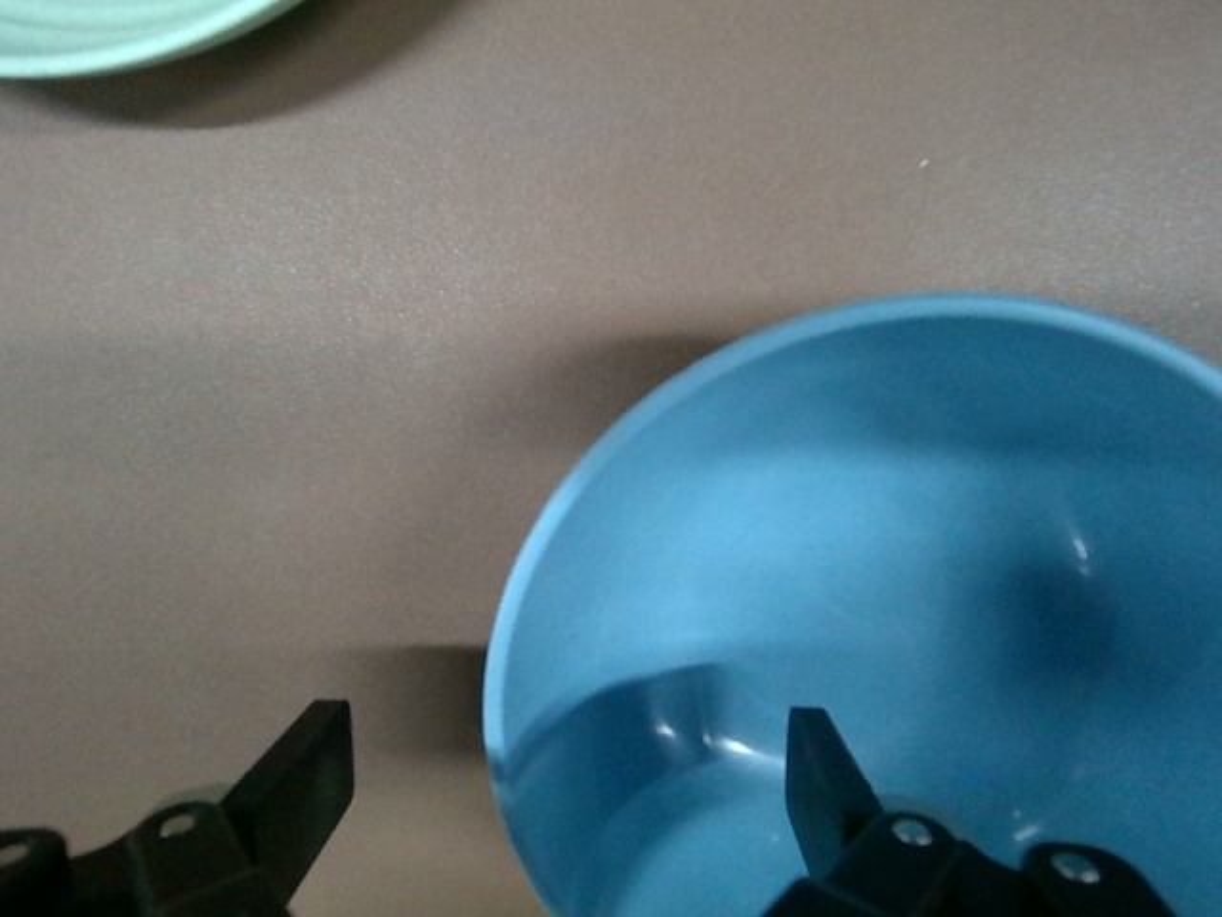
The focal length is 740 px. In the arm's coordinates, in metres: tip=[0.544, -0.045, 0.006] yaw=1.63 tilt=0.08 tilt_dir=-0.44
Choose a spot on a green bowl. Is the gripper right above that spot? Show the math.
Green bowl: pixel (48, 37)
Where the gripper would land: (570, 746)
Error right in the picture ~ -0.095 m
Error up in the picture ~ 0.147 m
Picture right, in the arm's axes = (cos(yaw), sin(yaw)) = (cos(1.63), sin(1.63)) = (-0.059, 0.998)
Picture up, in the arm's axes = (-sin(yaw), cos(yaw)) = (-0.998, -0.059)
Move = error right * picture right + error up * picture up = -0.095 * (-0.059, 0.998) + 0.147 * (-0.998, -0.059) = (-0.141, -0.103) m
Target = tip + move = (0.544, -0.045) + (-0.141, -0.103) = (0.403, -0.148) m
Distance to move = sqrt((-0.141)**2 + (-0.103)**2) = 0.175 m
Lined up (within 0.02 m)? 0.175 >= 0.02, so no
